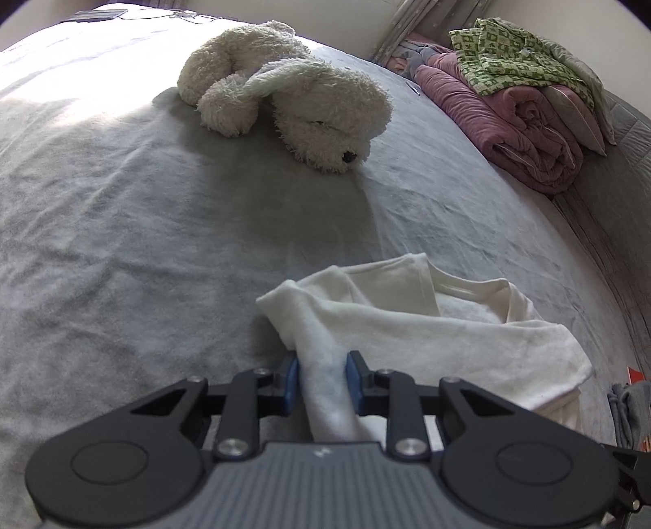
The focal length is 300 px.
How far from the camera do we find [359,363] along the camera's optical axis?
128mm

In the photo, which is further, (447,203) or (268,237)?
(447,203)

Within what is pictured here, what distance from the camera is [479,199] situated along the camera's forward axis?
47.9cm

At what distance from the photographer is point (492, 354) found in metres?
0.23

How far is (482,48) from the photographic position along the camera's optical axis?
2.351 feet

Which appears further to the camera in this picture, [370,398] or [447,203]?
[447,203]

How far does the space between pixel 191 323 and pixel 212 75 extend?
29.7cm

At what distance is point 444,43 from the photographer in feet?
5.07

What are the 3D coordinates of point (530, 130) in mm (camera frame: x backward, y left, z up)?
(-706, -670, 501)

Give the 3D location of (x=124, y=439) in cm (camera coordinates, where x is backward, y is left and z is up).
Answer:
(-5.3, 4.6, -3.6)

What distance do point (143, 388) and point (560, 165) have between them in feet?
4.22

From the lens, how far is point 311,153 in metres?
0.29

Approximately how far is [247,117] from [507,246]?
0.41 m

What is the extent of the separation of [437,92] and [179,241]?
3.781 ft

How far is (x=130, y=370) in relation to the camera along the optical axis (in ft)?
0.42

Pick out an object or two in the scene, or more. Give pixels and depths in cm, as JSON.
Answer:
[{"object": "rolled pink quilt", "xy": [521, 122], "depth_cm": 69.6}, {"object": "grey bed cover", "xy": [122, 244], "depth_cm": 16.3}, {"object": "white T-shirt", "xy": [427, 326], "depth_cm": 20.7}, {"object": "white plush dog", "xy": [293, 94], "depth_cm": 24.3}, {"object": "green patterned garment", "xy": [509, 57], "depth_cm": 67.2}]

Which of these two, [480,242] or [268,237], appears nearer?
[268,237]

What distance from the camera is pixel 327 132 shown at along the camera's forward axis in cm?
28.1
